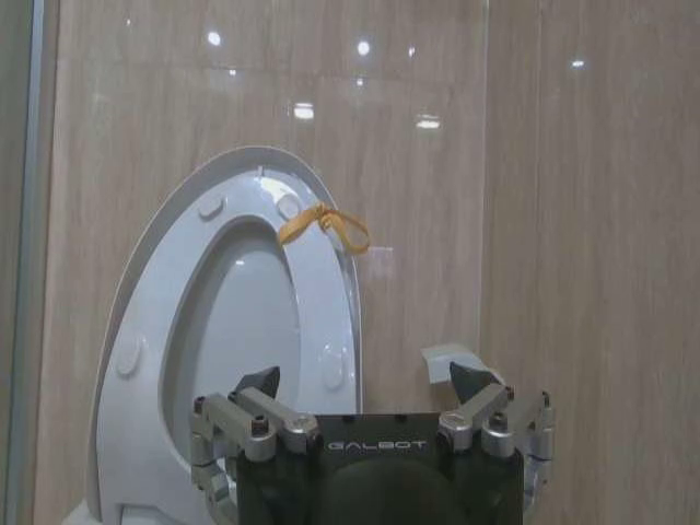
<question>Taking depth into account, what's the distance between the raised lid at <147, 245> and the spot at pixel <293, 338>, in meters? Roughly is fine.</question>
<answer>around 0.27 meters</answer>
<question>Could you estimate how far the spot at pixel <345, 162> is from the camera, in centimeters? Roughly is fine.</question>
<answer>around 87 centimeters</answer>
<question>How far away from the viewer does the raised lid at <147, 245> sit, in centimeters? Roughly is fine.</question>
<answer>around 58 centimeters</answer>
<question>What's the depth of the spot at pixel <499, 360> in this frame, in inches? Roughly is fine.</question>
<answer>around 28 inches</answer>
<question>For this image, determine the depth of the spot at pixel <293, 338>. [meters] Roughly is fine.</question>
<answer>around 0.58 meters</answer>
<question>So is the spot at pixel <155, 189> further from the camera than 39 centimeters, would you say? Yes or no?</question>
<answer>yes</answer>
